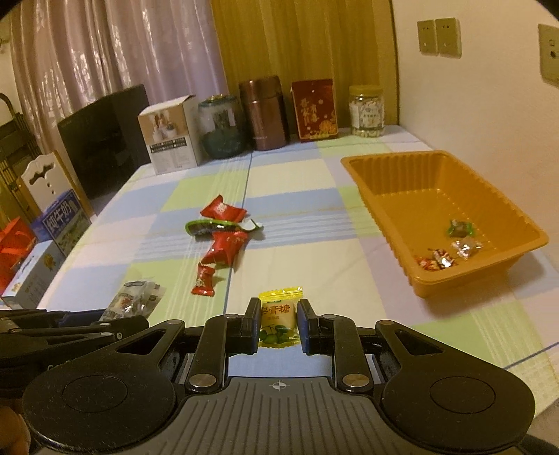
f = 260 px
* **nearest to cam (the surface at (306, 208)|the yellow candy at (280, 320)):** The yellow candy at (280, 320).
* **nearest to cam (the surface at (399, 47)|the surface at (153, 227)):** The surface at (153, 227).
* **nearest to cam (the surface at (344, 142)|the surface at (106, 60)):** The surface at (344, 142).
